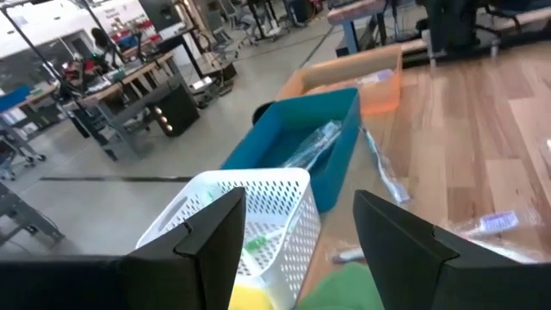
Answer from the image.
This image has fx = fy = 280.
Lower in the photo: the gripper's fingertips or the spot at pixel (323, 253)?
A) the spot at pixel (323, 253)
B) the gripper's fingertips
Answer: A
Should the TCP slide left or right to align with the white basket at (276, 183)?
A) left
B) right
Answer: A
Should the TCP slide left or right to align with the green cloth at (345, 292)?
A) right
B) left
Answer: A
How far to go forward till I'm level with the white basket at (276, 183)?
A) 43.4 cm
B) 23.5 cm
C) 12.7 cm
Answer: B
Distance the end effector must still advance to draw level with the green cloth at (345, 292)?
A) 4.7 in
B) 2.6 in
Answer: A
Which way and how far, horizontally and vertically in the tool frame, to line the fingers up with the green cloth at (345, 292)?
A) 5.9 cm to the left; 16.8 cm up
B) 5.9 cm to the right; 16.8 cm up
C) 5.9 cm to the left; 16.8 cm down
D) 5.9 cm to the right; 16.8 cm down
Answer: D
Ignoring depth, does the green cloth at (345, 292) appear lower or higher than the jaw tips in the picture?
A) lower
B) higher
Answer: A
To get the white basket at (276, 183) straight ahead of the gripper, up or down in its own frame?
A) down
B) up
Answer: A
